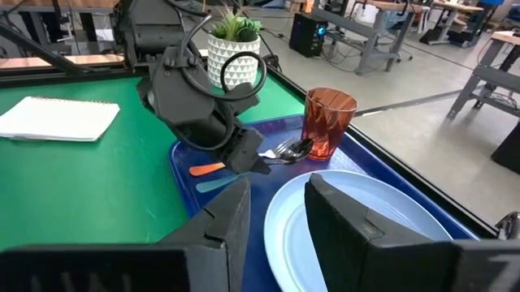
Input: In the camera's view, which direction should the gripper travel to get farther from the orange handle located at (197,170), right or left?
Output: right
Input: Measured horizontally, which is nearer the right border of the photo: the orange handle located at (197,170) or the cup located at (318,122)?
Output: the cup
